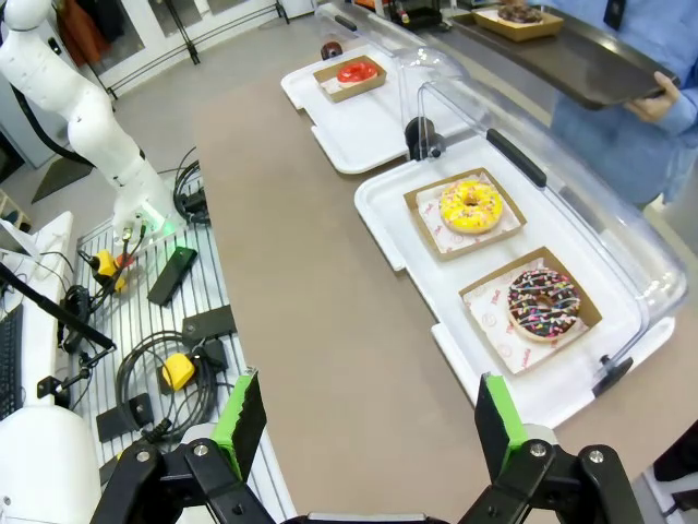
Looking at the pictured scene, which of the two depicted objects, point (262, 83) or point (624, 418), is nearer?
point (624, 418)

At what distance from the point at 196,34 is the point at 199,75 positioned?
741mm

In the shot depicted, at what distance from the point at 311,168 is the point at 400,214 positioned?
0.217 m

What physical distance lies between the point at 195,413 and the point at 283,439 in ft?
0.886

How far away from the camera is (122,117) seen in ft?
9.844

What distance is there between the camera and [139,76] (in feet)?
10.964

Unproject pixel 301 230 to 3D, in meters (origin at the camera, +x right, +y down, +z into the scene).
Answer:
(-0.079, -0.067, 0.635)

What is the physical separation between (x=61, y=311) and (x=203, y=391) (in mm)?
296

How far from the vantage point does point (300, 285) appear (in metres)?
0.576

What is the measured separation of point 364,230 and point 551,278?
287 millimetres

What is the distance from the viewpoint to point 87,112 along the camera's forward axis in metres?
0.641

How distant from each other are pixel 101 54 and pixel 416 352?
4188mm

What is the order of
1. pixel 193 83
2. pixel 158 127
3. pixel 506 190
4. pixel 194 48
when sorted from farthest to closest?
1. pixel 194 48
2. pixel 193 83
3. pixel 158 127
4. pixel 506 190

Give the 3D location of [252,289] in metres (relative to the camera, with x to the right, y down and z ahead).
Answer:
(-0.150, 0.027, 0.593)

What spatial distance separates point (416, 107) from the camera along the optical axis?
57.8cm

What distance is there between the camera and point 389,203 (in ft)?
2.019

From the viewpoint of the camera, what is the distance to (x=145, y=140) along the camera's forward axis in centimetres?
260.0

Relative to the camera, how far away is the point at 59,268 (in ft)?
2.871

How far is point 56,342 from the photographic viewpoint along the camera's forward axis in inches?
29.88

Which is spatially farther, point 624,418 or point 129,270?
point 129,270

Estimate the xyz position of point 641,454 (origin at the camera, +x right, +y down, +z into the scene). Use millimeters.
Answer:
(347, 217, 340)

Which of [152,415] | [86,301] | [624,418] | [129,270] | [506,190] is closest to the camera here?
[624,418]

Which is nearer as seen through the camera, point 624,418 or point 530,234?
point 624,418
